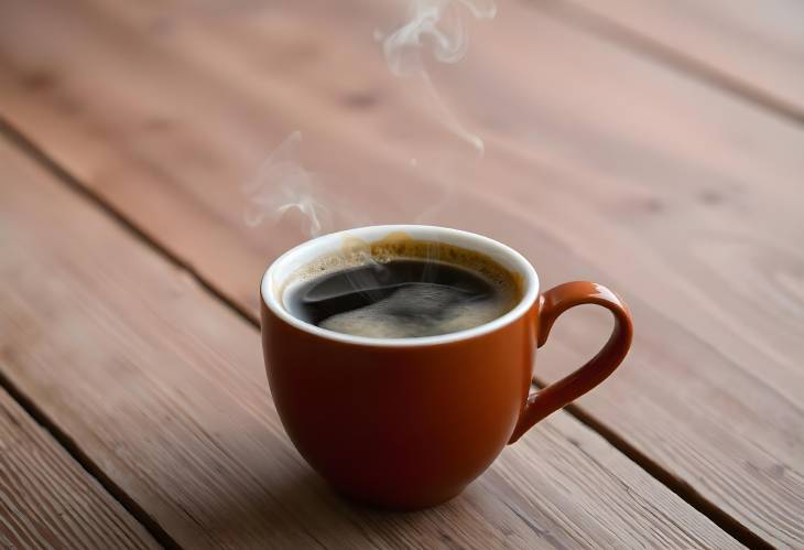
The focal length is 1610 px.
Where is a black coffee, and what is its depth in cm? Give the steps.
Location: (402, 298)
Edges: (285, 302), (514, 293)
Size in pixels = √((514 - 285)² + (302 - 293)²) = 229 px
Physical size ≈ 7.2 cm
Distance from the camera = focal length × physical size / size in pixels = 1610 × 7.2 / 229 = 50.6 cm
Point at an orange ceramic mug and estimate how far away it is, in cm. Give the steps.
Location: (420, 380)
Edges: (278, 403), (628, 344)
Size in pixels = √((628 - 278)² + (403 - 344)²) = 355 px
Physical size ≈ 10.5 cm
Distance from the camera = focal length × physical size / size in pixels = 1610 × 10.5 / 355 = 47.6 cm
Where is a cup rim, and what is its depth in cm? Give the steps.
Location: (416, 233)
Edges: (260, 283), (538, 279)
Size in pixels = √((538 - 260)² + (283 - 279)²) = 278 px
Physical size ≈ 8.7 cm
Distance from the camera = focal length × physical size / size in pixels = 1610 × 8.7 / 278 = 50.4 cm
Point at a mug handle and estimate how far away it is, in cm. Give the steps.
Location: (589, 368)
Edges: (510, 443), (605, 287)
Size in pixels = √((605 - 510)² + (443 - 287)²) = 183 px
Physical size ≈ 5.6 cm
Distance from the camera = focal length × physical size / size in pixels = 1610 × 5.6 / 183 = 49.3 cm
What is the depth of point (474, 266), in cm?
51.3
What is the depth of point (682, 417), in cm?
54.0
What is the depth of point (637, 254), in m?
0.643
